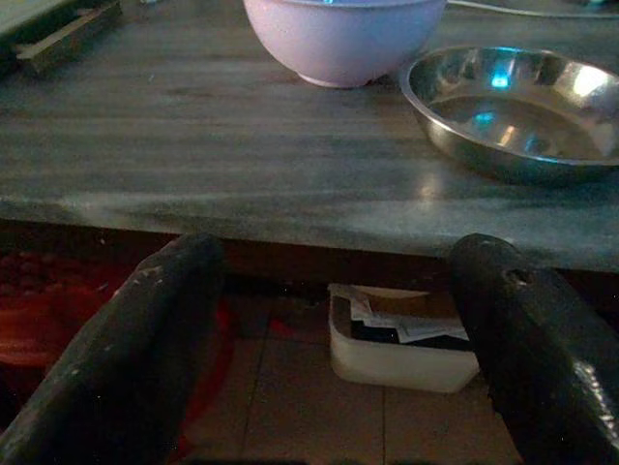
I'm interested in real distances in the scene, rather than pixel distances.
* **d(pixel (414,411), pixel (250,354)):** 365 millimetres
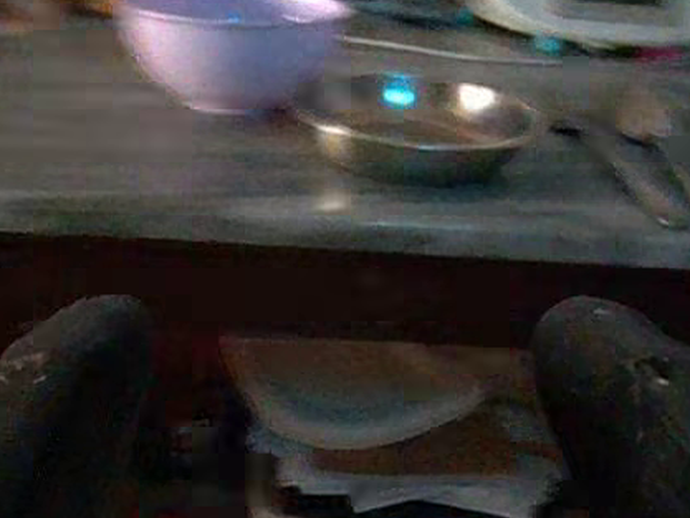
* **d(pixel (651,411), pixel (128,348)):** 63 millimetres
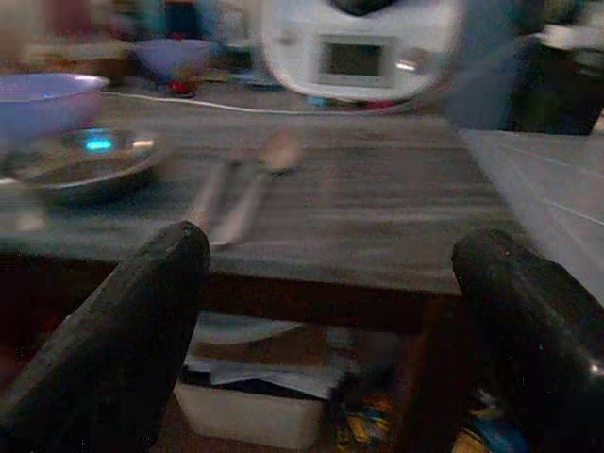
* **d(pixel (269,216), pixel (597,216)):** 260 millimetres
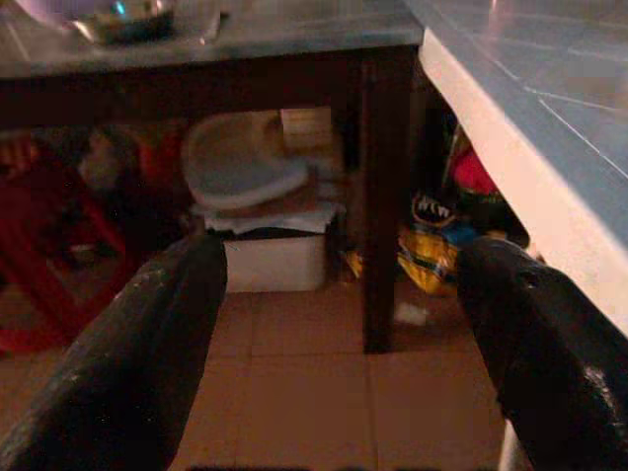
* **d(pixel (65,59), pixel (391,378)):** 805 millimetres
